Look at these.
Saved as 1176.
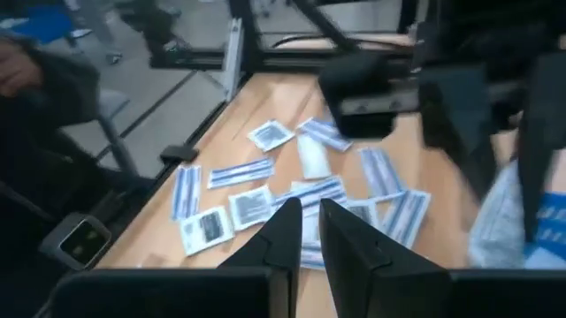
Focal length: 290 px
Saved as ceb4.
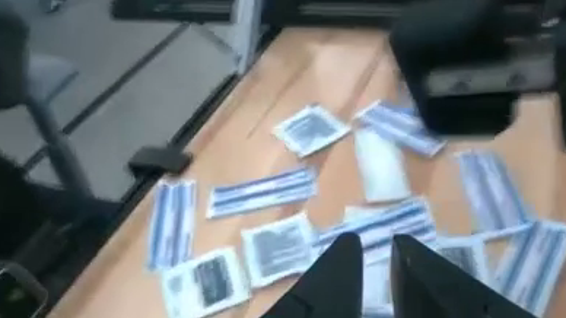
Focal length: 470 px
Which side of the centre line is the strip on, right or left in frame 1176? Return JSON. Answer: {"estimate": "right"}
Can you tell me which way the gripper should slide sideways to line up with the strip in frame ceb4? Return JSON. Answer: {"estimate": "right"}
